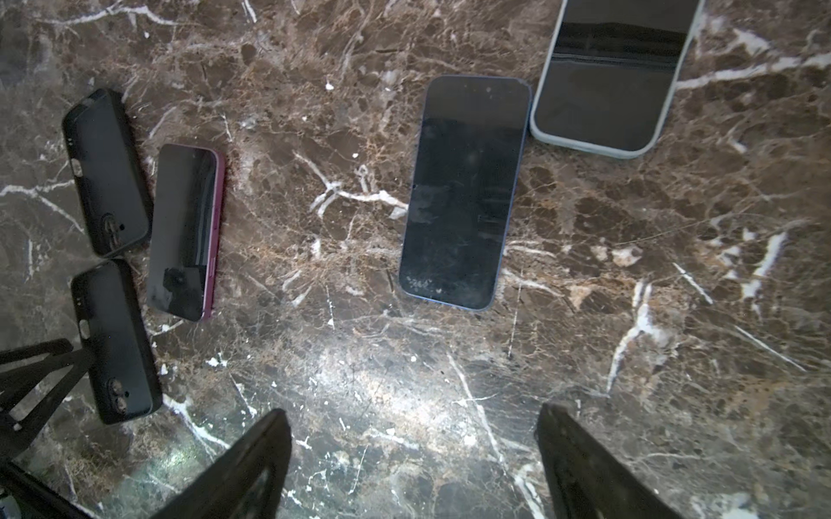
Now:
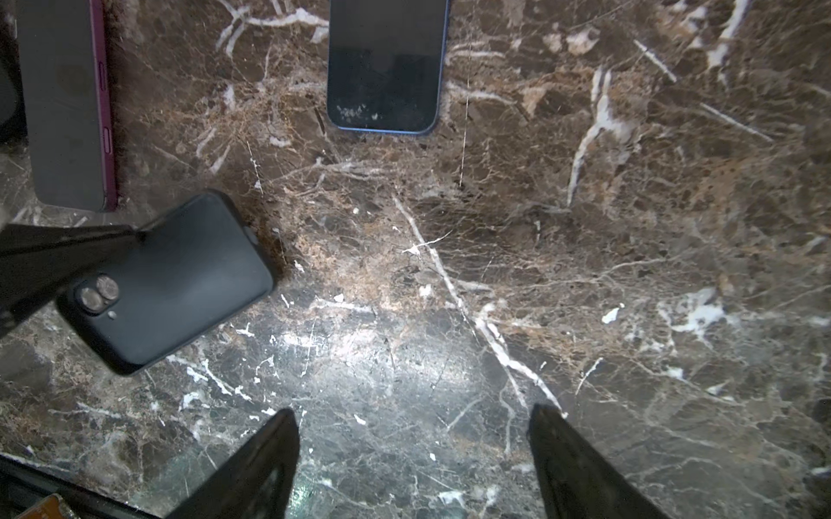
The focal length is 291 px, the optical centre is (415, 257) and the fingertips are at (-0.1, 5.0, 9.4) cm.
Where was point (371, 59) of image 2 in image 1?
[440, 245]
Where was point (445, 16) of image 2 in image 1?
[507, 217]
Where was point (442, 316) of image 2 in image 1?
[483, 466]
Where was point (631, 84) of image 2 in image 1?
[670, 299]
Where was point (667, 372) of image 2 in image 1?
out of view
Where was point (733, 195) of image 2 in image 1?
[767, 412]
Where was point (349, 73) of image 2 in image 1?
[421, 252]
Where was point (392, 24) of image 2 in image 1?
[461, 221]
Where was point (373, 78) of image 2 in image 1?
[441, 260]
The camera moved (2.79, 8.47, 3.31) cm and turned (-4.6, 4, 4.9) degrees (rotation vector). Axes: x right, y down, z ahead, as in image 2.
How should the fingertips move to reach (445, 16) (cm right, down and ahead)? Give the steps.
Match in image 1: (507, 217)
Lens distortion: small
Without the rotation = (507, 217) rotated by (4.6, -4, -4.9) degrees = (482, 187)
Parallax in y = 187 - 16 = 171 px
Pixels from centre = 187 - 257 = -70 px
Depth = (focal length * move down - pixels from centre * move ahead) / parallax = (291 * 8.47 - (-70) * 3.31) / 171 = (2464.77 - (-231.7)) / 171 = 2696.47 / 171 = 15.8 cm
Right of the camera ~ 1.6 cm
Down from the camera ~ -12.3 cm
Offset = (right, down, depth) - fingertips = (1.6, -12.3, 15.8) - (-0.1, 5.0, 9.4) = (1.7, -17.3, 6.4) cm
Is that point where the fingertips would close? no
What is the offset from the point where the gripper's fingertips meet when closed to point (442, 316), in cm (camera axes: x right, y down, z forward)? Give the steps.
Match in image 1: (483, 466)
Lens distortion: small, but non-square pixels can throw off triangulation
Depth by eye ~ 19.2 cm
Right of the camera ~ 1.8 cm
Down from the camera ~ 3.7 cm
Offset = (right, down, depth) - fingertips = (1.8, 3.7, 19.2) - (-0.1, 5.0, 9.4) = (1.9, -1.3, 9.8) cm
Is that point where the fingertips would close? no
